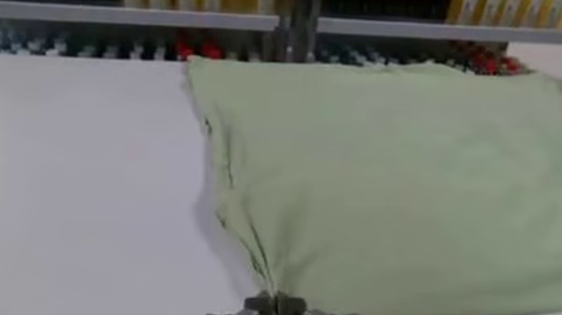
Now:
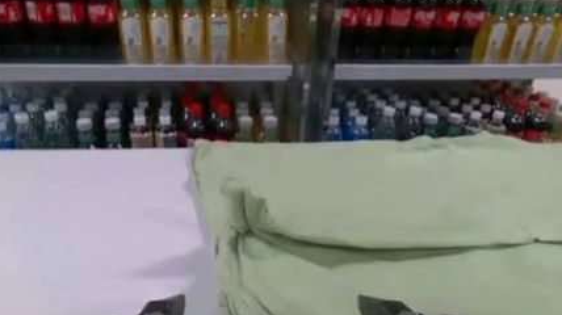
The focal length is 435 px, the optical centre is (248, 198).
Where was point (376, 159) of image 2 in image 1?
[335, 77]
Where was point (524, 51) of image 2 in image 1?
[495, 15]
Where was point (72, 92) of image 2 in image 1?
[71, 36]
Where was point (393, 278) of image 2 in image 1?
[330, 143]
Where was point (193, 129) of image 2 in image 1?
hidden
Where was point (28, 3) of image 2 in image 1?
out of view
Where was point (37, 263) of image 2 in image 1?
[68, 122]
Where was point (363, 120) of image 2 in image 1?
hidden
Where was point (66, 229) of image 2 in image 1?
[87, 105]
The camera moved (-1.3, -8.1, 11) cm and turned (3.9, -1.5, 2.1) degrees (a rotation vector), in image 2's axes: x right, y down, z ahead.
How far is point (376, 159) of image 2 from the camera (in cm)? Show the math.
In image 1: (335, 77)
Lens distortion: small
Corrected for the turn = (335, 77) rotated by (-3.9, 1.5, -2.1) degrees = (341, 105)
Parallax in y = 105 - 159 = -54 px
Pixels from centre = 105 - 198 = -93 px
Depth = (focal length × move down - pixels from centre × move ahead) / parallax = (435 × (-8.1) - (-93) × 11) / (-54) = (-3523.5 - (-1023)) / (-54) = -2500.5 / (-54) = 46.3 cm
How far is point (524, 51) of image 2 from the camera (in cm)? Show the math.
In image 1: (495, 15)
Lens distortion: small
Corrected for the turn = (495, 15) rotated by (-3.9, 1.5, -2.1) degrees = (497, 38)
Parallax in x = 497 - 524 = -27 px
Pixels from centre = 497 - 248 = 249 px
Depth = (focal length × move right - pixels from centre × move ahead) / parallax = (435 × (-1.3) - 249 × 11) / (-27) = (-565.5 - 2739) / (-27) = -3304.5 / (-27) = 122.4 cm
